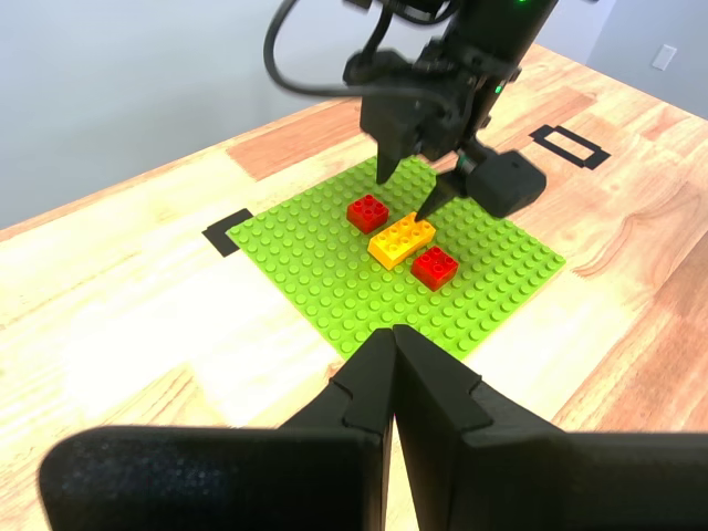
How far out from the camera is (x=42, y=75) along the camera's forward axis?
810mm

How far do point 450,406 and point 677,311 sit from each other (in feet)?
1.55

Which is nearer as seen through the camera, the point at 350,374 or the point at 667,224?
the point at 350,374

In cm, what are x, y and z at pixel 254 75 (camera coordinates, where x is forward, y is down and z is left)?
(112.3, -49.0, 24.9)

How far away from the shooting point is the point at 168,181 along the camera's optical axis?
1.614ft

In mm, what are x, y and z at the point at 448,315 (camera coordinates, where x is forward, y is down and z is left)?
(398, 47, -89)

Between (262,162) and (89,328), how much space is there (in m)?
0.27

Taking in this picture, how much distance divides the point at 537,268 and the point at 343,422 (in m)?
0.43

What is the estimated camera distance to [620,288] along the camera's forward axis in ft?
1.43

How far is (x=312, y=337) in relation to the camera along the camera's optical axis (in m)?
0.38

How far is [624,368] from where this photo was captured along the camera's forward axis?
37.7cm

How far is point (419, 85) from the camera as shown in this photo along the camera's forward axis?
0.926 ft

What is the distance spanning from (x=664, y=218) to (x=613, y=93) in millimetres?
309

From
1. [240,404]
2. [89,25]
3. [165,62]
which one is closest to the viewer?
[240,404]

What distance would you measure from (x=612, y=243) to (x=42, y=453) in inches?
21.95

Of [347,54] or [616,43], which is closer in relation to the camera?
[347,54]

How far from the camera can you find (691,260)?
0.47 m

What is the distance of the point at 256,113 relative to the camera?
3.925 ft

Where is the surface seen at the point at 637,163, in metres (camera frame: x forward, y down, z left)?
(0.585, -0.138, -0.389)

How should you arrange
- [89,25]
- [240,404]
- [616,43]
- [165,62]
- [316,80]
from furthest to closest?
[616,43], [316,80], [165,62], [89,25], [240,404]

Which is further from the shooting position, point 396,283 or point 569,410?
point 396,283

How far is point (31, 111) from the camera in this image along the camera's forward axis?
83.3 cm

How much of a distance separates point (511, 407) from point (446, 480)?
15 mm
